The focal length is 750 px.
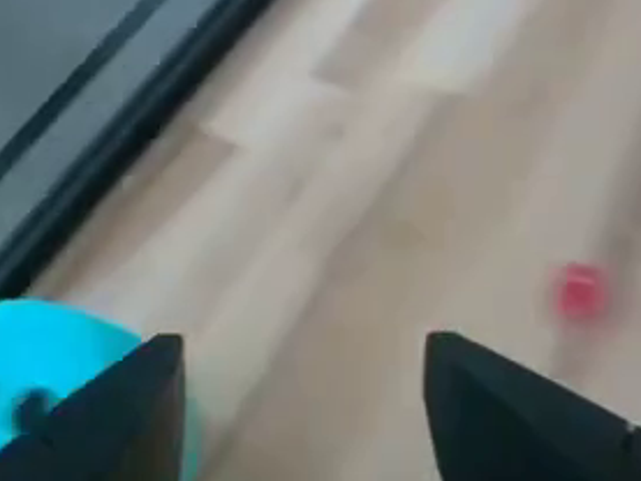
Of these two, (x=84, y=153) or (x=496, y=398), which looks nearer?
(x=496, y=398)

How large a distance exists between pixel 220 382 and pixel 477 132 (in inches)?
6.60

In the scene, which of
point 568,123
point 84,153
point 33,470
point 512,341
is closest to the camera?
point 33,470

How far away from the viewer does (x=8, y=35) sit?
6.723 feet

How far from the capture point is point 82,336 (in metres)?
0.253

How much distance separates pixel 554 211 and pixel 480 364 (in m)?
0.251

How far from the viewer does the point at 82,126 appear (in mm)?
409

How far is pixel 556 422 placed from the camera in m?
0.080

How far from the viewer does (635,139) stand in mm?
344

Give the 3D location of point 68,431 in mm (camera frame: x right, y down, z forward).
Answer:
(-25, 18, 71)

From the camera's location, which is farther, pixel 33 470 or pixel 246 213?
pixel 246 213

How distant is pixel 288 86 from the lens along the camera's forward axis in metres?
0.408

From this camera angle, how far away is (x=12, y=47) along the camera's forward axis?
79.07 inches

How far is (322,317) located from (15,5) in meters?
2.143

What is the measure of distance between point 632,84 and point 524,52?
0.178 ft

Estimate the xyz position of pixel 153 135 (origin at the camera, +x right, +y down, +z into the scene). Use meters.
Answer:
(-0.093, -0.058, 0.407)

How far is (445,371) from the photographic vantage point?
99 mm

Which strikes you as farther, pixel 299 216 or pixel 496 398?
pixel 299 216

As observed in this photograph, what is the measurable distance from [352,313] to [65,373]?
0.419ft

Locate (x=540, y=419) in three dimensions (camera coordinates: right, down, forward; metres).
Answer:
(0.022, 0.018, 0.080)

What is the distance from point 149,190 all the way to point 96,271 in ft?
0.171

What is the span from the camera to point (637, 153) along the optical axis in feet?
1.116

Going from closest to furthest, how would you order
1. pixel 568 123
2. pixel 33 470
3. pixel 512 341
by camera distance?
pixel 33 470 < pixel 512 341 < pixel 568 123
